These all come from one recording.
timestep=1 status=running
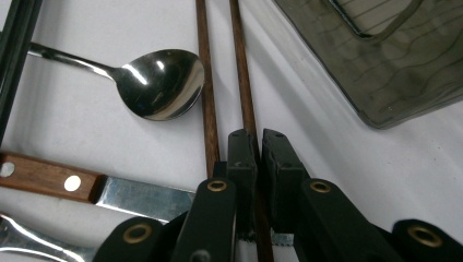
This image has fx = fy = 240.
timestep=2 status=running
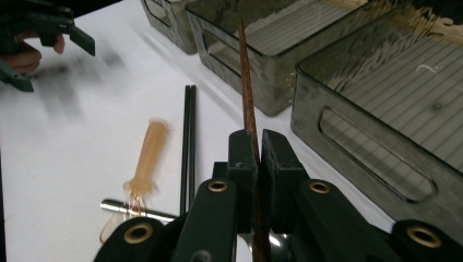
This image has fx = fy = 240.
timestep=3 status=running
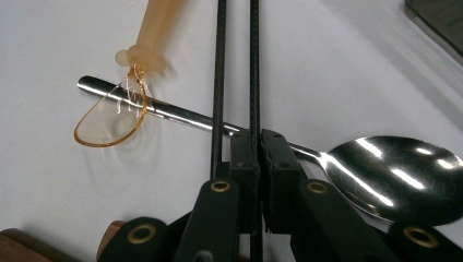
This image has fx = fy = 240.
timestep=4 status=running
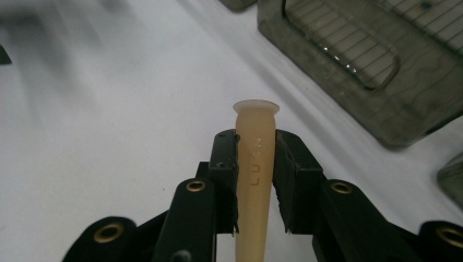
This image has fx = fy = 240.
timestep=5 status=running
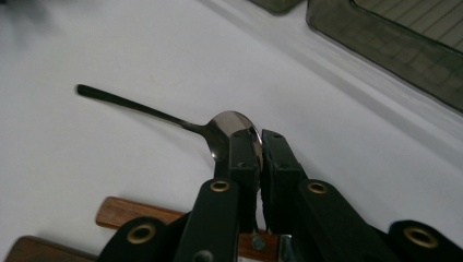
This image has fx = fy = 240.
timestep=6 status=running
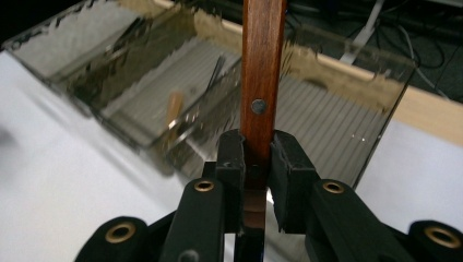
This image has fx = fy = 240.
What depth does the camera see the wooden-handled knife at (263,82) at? 84 millimetres
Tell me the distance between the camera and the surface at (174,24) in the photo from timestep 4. 223 millimetres
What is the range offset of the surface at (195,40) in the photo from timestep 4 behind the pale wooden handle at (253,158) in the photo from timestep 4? 124 millimetres
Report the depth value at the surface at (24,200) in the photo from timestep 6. 294 millimetres
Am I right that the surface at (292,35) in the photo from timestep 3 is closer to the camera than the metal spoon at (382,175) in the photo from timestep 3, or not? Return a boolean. False
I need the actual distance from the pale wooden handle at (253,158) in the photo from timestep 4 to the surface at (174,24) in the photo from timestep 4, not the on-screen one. 185 millimetres
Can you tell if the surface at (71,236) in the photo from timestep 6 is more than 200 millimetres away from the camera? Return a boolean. True
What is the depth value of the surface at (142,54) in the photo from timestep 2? 377 millimetres
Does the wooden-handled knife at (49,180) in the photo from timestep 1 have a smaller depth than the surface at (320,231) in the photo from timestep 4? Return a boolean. False
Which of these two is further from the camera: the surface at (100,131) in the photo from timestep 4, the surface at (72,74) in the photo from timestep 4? The surface at (72,74) in the photo from timestep 4
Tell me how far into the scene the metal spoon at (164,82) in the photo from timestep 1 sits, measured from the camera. 104 millimetres
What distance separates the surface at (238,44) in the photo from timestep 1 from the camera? 129 millimetres
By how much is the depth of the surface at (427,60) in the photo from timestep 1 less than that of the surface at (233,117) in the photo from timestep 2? 182 millimetres
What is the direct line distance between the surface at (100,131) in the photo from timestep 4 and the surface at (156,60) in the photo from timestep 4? 75 millimetres
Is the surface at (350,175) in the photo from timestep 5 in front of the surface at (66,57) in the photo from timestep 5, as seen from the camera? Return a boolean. True
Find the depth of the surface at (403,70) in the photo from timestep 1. 89 millimetres
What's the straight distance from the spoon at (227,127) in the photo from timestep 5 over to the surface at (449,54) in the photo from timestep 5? 118 millimetres
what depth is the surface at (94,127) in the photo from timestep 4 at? 182 millimetres
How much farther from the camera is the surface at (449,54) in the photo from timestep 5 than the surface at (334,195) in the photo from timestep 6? 53 millimetres
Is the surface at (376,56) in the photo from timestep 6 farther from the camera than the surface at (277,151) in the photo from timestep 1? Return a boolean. True
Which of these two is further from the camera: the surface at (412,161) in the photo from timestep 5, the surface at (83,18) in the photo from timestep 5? The surface at (83,18) in the photo from timestep 5
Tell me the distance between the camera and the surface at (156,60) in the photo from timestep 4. 205 millimetres
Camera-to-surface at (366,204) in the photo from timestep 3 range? 96 millimetres
